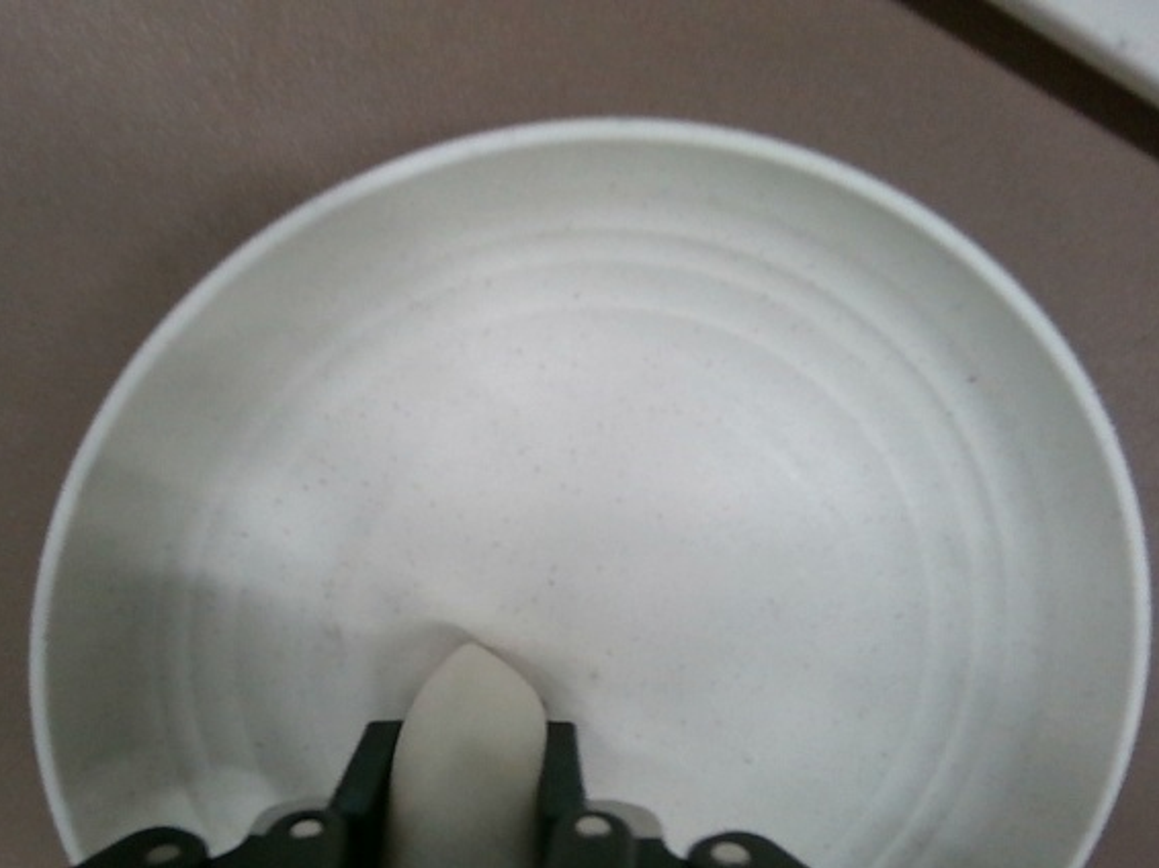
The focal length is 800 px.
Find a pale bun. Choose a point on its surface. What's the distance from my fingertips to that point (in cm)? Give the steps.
Where the fingertips would meet: at (468, 800), depth ≈ 16.4 cm
Pale bun: at (459, 707), depth ≈ 14.2 cm
Ahead = object depth − fingertip depth = 14.2 − 16.4 = -2.2 cm
Right of the fingertips ≈ 0.0 cm
Down from the fingertips ≈ -2.5 cm
Total distance = √(ahead² + right² + down²) = √((-2.2)² + 0.0² + (-2.5)²) = 3.3 cm
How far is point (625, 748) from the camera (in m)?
0.162
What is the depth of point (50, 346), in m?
0.144
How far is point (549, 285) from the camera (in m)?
0.139
